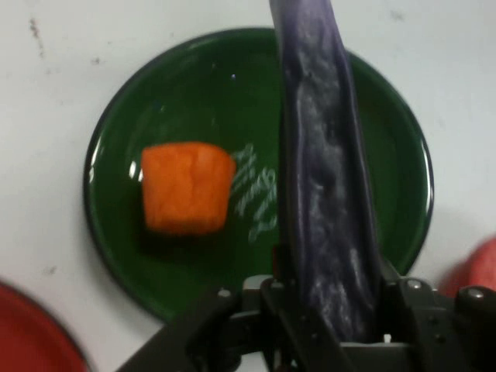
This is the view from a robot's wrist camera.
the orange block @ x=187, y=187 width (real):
5.5 cm
